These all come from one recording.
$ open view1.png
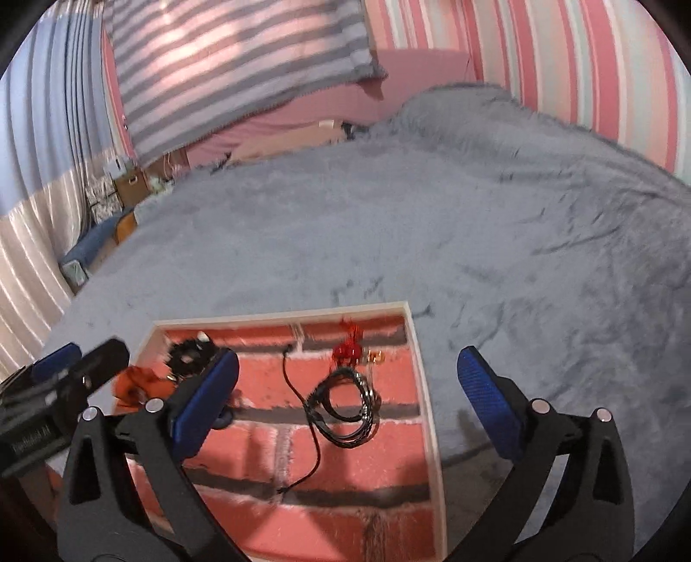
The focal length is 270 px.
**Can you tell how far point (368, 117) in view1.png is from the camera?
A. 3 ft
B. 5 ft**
B

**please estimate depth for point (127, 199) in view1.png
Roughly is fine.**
5 ft

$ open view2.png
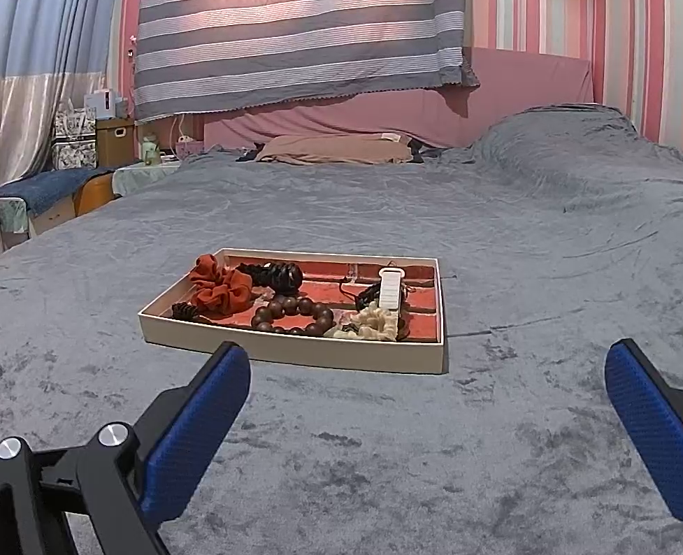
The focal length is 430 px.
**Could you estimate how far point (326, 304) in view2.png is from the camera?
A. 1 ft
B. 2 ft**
B

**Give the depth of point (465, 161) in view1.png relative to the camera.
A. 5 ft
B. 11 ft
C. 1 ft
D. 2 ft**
D

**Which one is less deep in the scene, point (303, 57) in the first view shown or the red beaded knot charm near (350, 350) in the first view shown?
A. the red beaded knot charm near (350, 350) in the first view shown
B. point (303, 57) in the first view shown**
A

